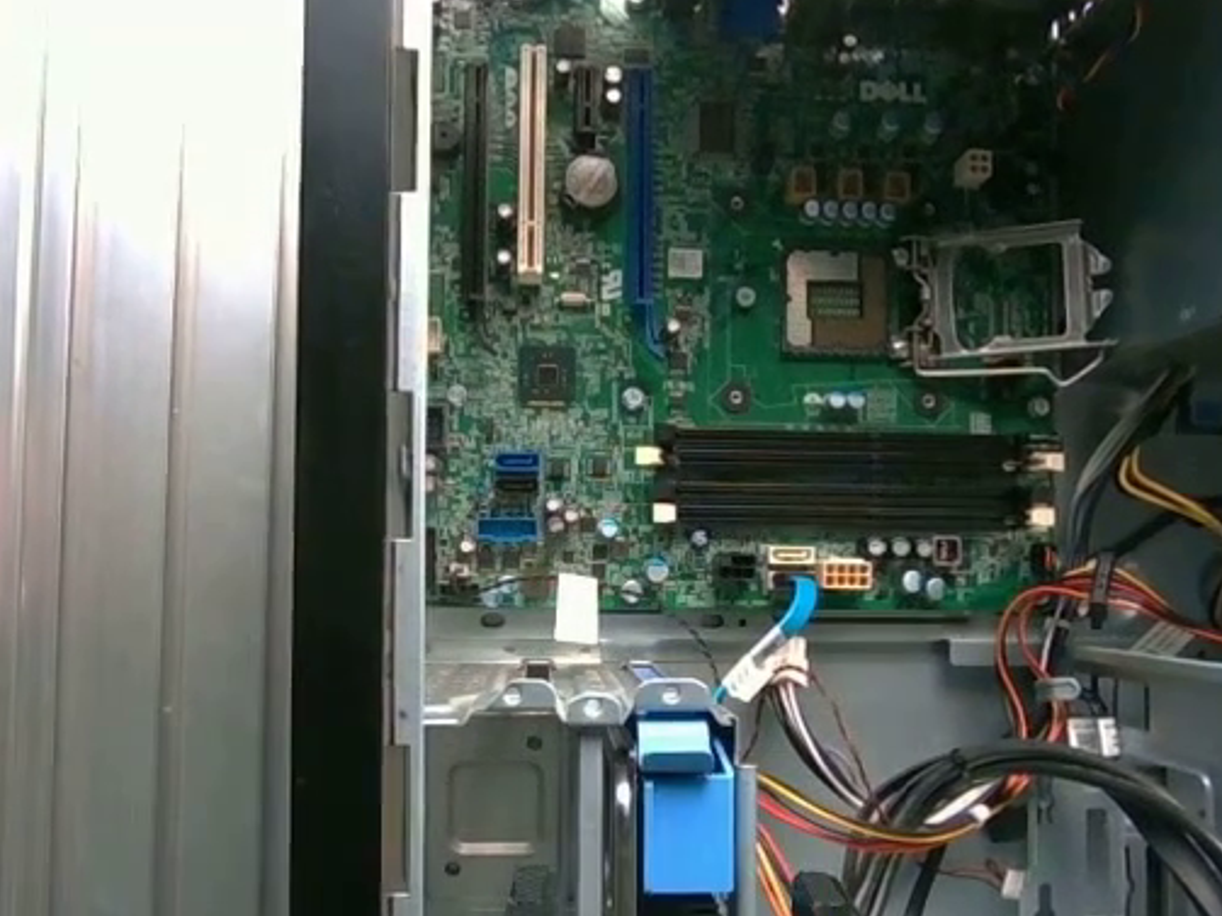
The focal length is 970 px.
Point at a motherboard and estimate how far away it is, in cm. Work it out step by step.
Location: (737, 263)
Edge pixels: (759, 606), (771, 18)
Size in the image = √((771 - 759)² + (606 - 18)²) = 588 px
Real size ≈ 22.5 cm
Distance = focal length · real size / size in the image = 970 · 22.5 / 588 = 37.1 cm
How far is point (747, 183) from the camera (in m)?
0.36
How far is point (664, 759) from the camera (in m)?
0.21
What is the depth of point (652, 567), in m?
0.35
